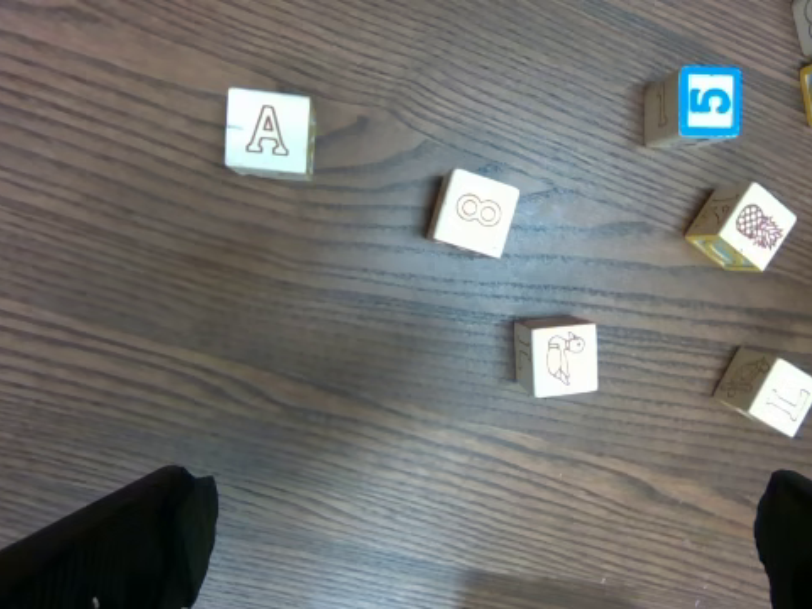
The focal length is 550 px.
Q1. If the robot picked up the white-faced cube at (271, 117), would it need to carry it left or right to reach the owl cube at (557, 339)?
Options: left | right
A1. right

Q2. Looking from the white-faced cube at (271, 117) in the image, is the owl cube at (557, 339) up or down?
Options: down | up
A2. down

